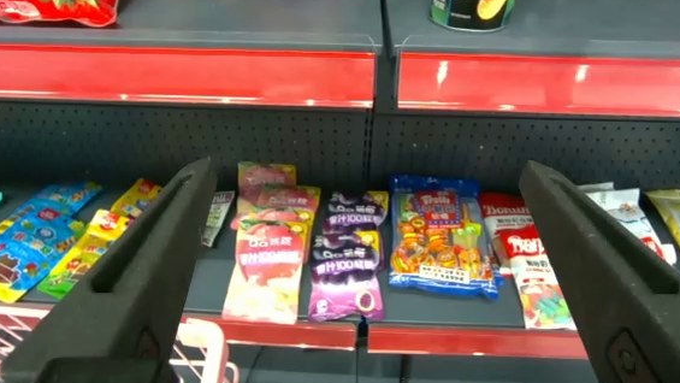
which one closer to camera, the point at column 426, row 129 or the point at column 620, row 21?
Should be the point at column 620, row 21.
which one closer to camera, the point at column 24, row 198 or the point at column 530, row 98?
Should be the point at column 530, row 98.
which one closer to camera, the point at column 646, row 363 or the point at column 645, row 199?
Should be the point at column 646, row 363.
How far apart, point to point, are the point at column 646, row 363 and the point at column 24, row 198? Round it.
Estimated: 95 cm.
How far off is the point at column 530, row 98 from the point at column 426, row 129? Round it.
They're about 40 cm apart.
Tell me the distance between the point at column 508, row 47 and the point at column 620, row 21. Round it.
Looks like 12 cm.
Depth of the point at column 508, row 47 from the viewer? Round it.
27 cm from the camera.
